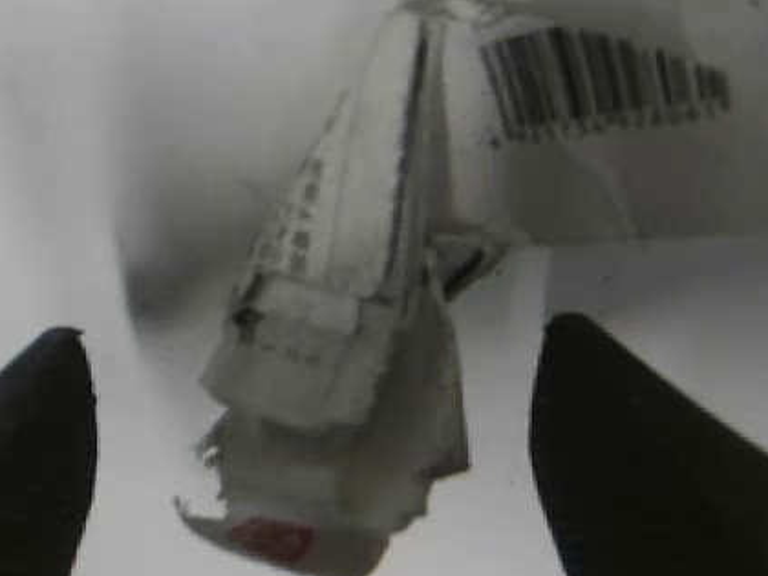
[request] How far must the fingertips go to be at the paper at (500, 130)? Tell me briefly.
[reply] roughly 0.04 metres
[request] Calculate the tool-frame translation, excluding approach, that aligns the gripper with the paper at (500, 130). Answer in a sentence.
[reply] Go 0.03 metres right and 0.03 metres up.
